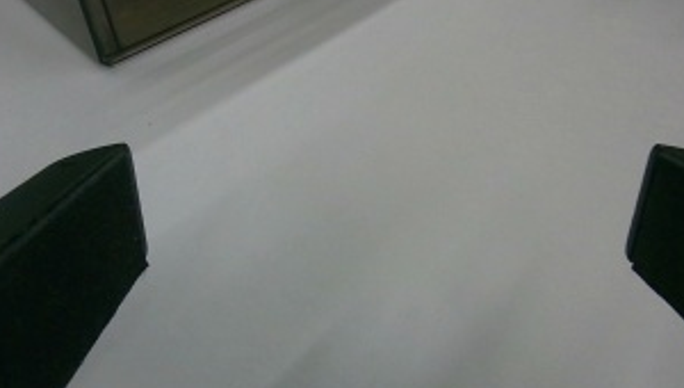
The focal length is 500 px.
<question>Estimate how far point 532,220 lies from point 388,341 in the physical scene. Round it.</question>
<answer>Roughly 3 in</answer>
<question>What's the camera depth reading for point 557,188? Round it.</question>
<answer>Roughly 7 in</answer>
<question>Of point 388,341 and point 288,58, which lies nearer to the camera?</question>
<answer>Point 388,341</answer>
<question>Tell me how far into the scene point 470,67 sits, measured from the camera. Round it.</question>
<answer>Roughly 9 in</answer>
<question>Under 3.7 in from the camera, point 532,220? True or false?</question>
<answer>False</answer>
<question>Which one is closer to the lens, point 639,37 or point 251,195, in this image?</question>
<answer>Point 251,195</answer>
